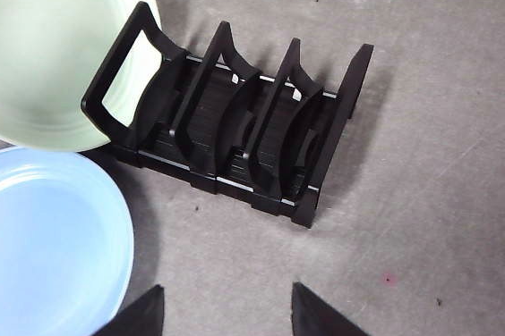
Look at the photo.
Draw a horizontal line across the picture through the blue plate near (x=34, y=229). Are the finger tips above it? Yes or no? No
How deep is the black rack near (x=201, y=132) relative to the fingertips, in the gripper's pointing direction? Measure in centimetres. 22.2
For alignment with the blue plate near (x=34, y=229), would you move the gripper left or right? left
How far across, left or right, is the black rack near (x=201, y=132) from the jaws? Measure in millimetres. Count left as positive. 20
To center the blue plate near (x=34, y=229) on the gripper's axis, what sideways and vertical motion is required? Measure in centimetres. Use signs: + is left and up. 16.3, -7.5
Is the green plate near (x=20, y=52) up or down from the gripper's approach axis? up
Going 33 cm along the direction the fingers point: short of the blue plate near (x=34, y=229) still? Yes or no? No
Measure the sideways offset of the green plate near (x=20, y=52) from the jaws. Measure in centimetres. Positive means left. 15.9
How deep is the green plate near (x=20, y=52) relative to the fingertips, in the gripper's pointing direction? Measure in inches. 9.1
